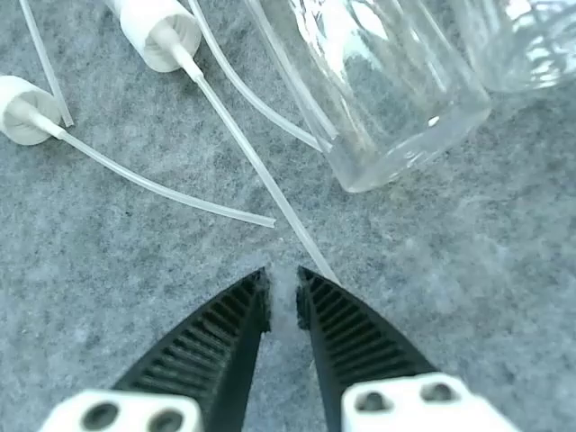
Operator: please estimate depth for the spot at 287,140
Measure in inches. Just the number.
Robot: 5.4
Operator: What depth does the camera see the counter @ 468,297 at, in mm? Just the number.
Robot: 122
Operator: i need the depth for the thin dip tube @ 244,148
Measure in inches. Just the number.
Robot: 5.6
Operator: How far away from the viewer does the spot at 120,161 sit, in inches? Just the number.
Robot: 6.1
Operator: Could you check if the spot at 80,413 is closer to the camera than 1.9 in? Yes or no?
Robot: no
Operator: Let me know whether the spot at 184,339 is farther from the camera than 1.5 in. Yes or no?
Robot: yes
